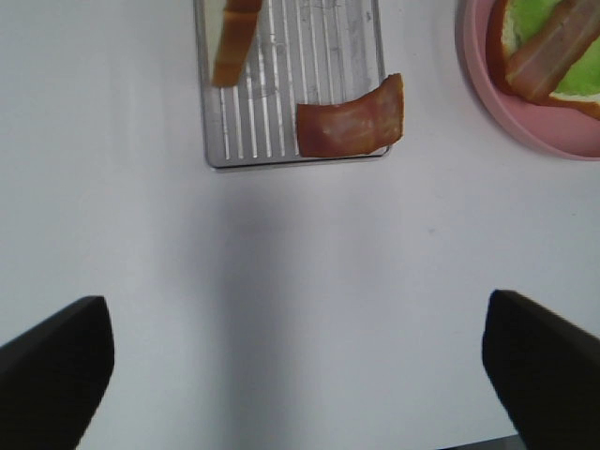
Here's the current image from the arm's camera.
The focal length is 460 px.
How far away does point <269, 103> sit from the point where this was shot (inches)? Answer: ~14.6 inches
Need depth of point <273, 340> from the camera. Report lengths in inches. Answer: ~14.0 inches
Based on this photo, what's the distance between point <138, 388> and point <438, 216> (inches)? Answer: ~10.6 inches
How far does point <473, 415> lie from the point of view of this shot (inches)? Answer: ~15.0 inches
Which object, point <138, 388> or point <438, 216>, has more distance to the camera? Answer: Point <438, 216>
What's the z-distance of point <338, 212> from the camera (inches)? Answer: ~14.7 inches
